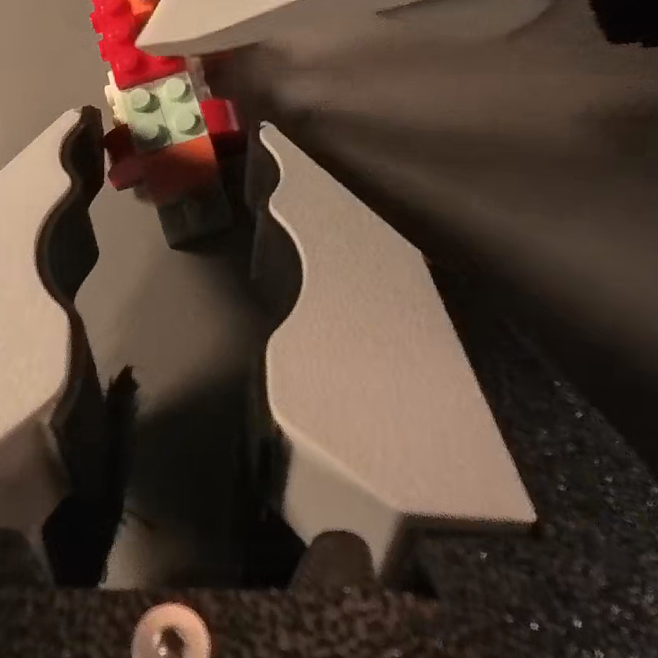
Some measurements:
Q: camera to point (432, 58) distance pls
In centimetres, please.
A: That's 16.0 centimetres.
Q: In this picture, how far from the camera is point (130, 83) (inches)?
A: Its depth is about 5.0 inches.
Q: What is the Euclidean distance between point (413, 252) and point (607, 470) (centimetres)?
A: Around 3.6 centimetres.
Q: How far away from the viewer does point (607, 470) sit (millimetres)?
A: Somewhere near 80 millimetres.
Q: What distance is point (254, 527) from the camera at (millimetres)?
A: 142 millimetres or so.
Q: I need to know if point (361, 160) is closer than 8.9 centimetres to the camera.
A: No
